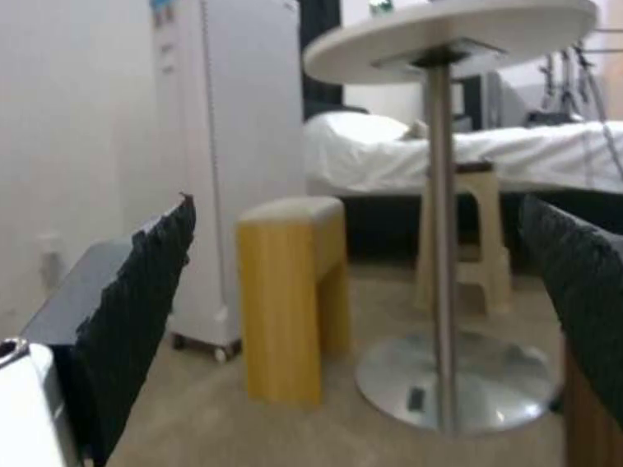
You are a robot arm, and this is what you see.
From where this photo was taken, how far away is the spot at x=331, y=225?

about 4.2 ft

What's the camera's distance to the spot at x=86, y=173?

about 5.3 ft

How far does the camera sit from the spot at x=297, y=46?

about 5.7 ft

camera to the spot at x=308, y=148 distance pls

about 8.7 ft

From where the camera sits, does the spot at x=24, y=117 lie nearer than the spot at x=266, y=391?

no

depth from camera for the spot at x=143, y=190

about 6.0 ft

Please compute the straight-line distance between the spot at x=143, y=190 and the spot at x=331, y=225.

about 3.3 ft

